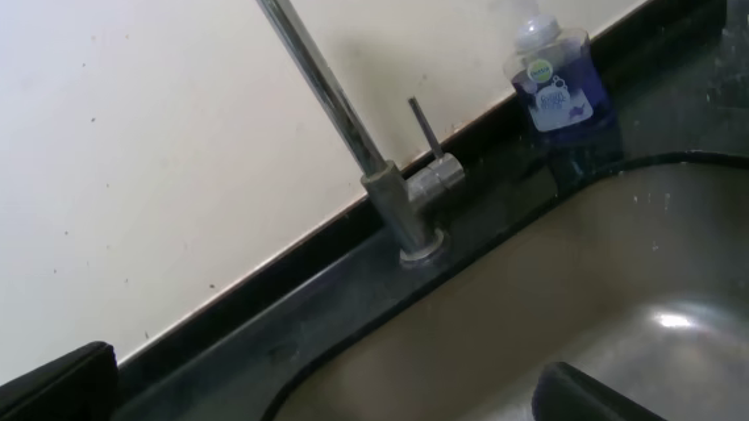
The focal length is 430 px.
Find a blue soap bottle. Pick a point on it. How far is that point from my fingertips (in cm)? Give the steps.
Where the fingertips would meet: pixel (327, 376), depth ≈ 9.7 cm
Blue soap bottle: pixel (552, 73), depth ≈ 41.4 cm
Ahead = object depth - fingertip depth = 41.4 - 9.7 = 31.7 cm
Right of the fingertips ≈ 21.9 cm
Down from the fingertips ≈ -18.1 cm
Distance = √(ahead² + right² + down²) = √(31.7² + 21.9² + (-18.1)²) = 42.6 cm
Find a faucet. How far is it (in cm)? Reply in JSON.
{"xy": [402, 198], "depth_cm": 39.2}
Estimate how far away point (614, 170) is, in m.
0.36
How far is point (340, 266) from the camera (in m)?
0.49
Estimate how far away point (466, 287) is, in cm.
38.0
